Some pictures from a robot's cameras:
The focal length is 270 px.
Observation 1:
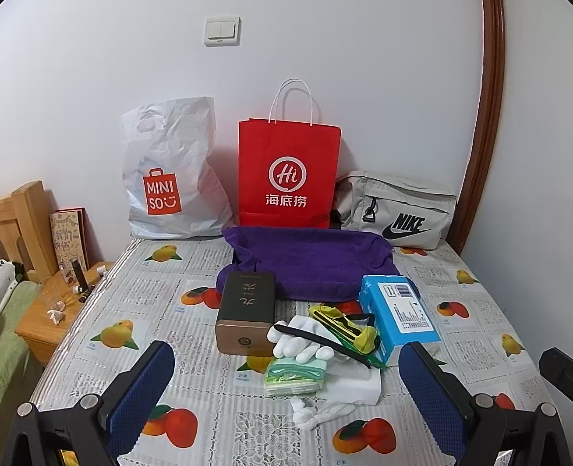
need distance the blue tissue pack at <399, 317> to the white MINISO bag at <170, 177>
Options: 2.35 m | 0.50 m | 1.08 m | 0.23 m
0.50 m

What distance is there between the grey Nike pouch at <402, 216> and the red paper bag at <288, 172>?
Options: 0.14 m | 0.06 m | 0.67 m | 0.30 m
0.30 m

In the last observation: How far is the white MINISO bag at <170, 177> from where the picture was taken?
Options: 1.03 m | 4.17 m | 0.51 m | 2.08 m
0.51 m

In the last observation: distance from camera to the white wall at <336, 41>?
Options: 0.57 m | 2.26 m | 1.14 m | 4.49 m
0.57 m

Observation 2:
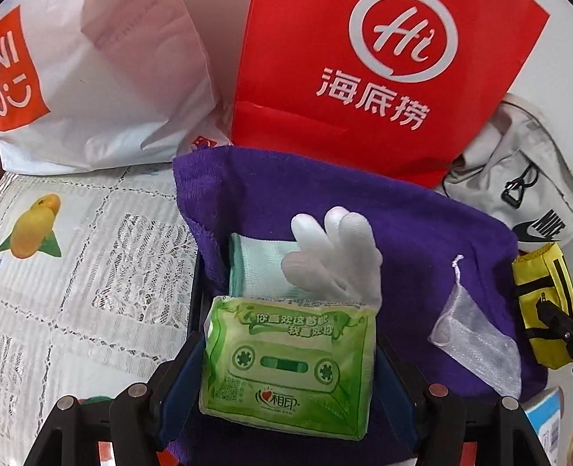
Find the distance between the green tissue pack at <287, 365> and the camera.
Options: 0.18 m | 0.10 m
0.10 m

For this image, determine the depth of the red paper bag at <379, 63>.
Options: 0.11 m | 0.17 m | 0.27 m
0.17 m

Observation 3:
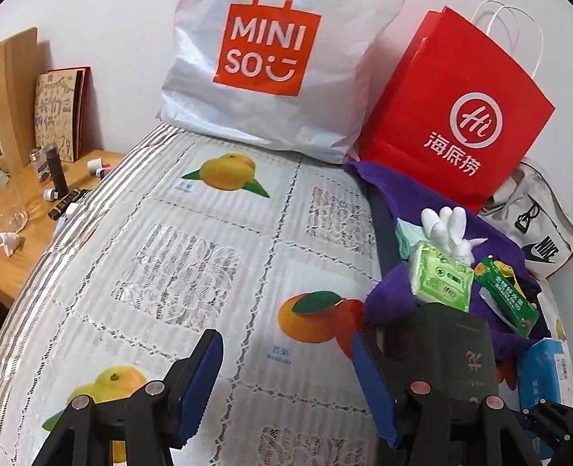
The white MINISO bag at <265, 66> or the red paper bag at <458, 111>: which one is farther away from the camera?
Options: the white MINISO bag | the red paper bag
the red paper bag

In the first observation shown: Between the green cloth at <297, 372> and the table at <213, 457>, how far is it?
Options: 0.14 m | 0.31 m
0.14 m

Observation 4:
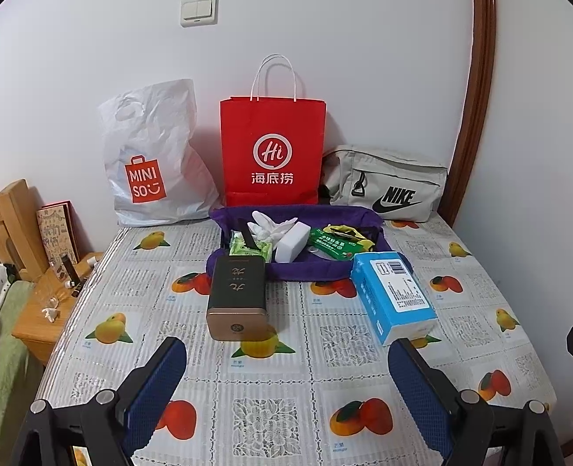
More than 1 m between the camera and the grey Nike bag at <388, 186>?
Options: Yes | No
No

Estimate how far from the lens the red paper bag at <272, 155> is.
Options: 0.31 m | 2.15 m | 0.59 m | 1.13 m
0.59 m

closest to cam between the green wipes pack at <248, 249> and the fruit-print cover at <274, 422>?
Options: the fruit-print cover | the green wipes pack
the fruit-print cover

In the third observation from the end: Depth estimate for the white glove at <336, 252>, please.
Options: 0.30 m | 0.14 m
0.14 m

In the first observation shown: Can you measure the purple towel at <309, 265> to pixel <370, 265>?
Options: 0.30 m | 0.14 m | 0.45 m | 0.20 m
0.14 m

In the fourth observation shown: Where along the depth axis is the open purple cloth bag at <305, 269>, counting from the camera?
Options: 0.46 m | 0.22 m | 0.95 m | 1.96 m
0.46 m

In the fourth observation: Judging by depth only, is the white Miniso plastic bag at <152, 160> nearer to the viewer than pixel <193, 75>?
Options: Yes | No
Yes

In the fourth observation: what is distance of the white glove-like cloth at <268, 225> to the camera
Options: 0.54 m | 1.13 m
0.54 m

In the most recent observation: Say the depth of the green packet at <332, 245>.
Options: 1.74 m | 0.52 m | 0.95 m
0.52 m

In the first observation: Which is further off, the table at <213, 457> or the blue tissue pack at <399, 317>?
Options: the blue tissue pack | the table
the blue tissue pack

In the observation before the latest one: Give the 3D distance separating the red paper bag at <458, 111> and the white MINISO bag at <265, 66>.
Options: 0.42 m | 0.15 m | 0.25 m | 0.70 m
0.25 m

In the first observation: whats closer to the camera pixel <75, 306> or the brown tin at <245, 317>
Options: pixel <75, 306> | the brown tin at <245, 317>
the brown tin at <245, 317>

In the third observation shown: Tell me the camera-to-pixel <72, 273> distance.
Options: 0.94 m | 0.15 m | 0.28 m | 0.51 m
0.15 m

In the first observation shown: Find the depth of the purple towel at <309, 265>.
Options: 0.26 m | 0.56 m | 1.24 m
0.56 m

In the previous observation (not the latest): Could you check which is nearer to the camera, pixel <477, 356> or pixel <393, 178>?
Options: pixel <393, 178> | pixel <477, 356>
pixel <477, 356>

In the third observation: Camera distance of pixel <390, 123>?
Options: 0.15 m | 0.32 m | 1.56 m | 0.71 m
0.32 m

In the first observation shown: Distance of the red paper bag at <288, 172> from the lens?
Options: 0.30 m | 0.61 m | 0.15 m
0.61 m

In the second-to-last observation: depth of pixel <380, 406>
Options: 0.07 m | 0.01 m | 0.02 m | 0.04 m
0.07 m

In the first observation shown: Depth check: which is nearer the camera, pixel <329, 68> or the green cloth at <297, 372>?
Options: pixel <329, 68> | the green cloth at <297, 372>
the green cloth at <297, 372>

